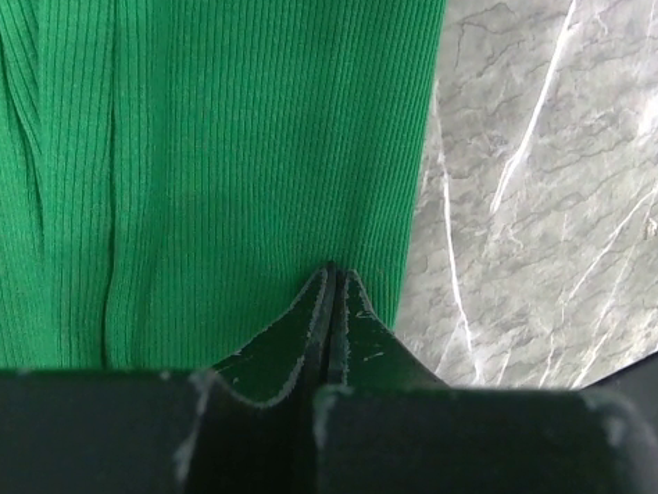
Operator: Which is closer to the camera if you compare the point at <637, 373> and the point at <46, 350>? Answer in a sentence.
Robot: Between the point at <637, 373> and the point at <46, 350>, the one more in the foreground is the point at <46, 350>.
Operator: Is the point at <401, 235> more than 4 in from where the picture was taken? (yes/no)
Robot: yes
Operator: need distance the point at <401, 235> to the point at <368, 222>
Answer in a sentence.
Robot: The Euclidean distance from the point at <401, 235> to the point at <368, 222> measures 0.5 in.
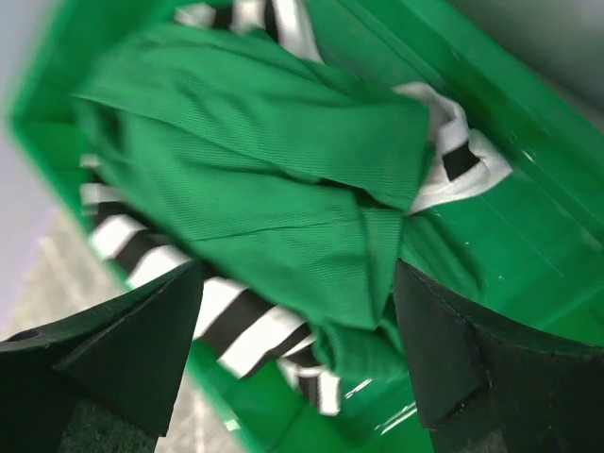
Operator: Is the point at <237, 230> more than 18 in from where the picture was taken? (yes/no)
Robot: no
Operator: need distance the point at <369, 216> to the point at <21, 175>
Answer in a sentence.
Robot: The Euclidean distance from the point at <369, 216> to the point at <21, 175> measures 12.0 in.
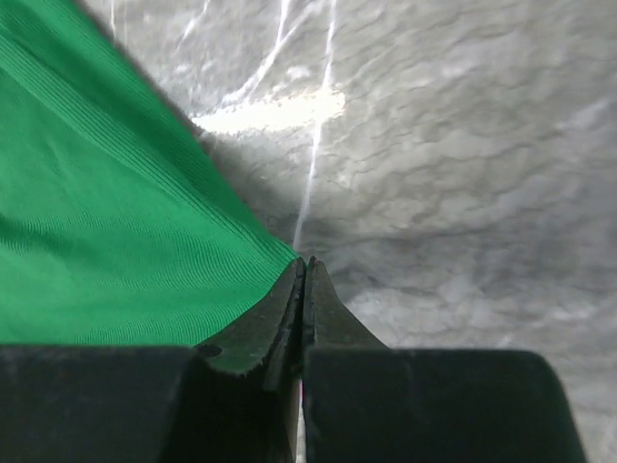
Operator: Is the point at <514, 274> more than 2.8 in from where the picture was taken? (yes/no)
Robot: yes
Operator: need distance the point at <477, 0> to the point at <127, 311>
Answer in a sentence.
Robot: The Euclidean distance from the point at <477, 0> to the point at <127, 311> measures 7.8 in.
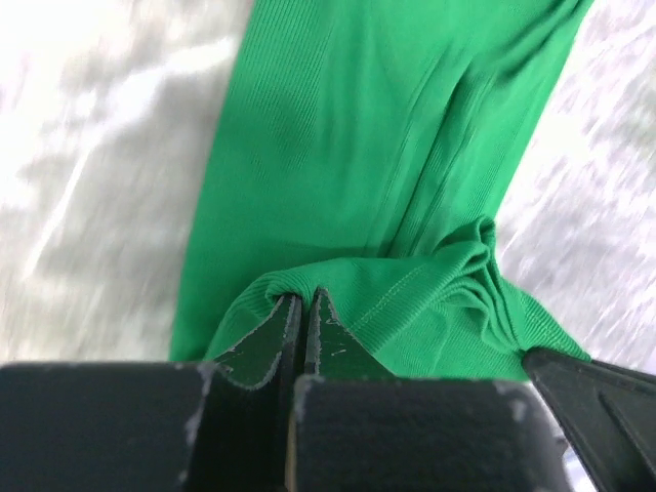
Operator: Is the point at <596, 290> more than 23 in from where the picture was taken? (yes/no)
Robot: no
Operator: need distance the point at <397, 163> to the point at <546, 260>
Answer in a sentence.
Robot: The Euclidean distance from the point at <397, 163> to the point at <546, 260> measures 7.8 in.
